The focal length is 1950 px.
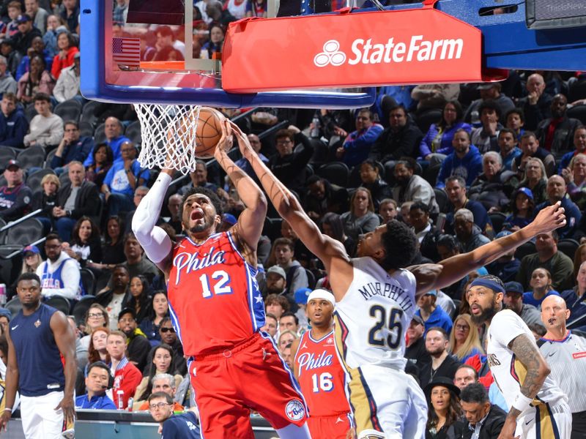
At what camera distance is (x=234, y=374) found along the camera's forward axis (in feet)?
36.3

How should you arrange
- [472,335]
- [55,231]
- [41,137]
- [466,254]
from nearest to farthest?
[466,254]
[472,335]
[55,231]
[41,137]

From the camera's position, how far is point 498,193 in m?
21.1

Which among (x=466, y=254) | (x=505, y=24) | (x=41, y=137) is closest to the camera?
(x=505, y=24)

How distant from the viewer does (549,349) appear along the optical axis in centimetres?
1339

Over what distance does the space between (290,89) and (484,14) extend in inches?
73.0

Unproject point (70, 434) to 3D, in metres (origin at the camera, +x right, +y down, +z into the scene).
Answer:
(-1.88, 1.82, 16.49)

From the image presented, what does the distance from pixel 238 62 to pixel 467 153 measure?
11.2 m

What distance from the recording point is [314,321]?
13981 millimetres

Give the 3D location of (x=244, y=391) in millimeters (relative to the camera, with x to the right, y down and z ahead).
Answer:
(-277, 980, 11090)

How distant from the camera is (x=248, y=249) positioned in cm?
1168

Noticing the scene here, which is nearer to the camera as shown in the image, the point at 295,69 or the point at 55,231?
the point at 295,69

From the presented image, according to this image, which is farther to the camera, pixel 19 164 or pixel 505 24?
pixel 19 164

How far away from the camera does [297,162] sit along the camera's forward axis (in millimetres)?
24035

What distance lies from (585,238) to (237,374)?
802 centimetres

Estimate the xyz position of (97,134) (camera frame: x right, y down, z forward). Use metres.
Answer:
(-2.83, -1.24, 28.35)

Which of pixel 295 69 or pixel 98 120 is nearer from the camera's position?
pixel 295 69

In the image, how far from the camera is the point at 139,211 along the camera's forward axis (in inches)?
454

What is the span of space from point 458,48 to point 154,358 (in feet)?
30.6

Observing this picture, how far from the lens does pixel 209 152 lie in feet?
41.1

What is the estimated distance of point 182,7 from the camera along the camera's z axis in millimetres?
11698

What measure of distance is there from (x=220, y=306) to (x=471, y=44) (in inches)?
105

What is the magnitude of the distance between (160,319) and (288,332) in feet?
10.5
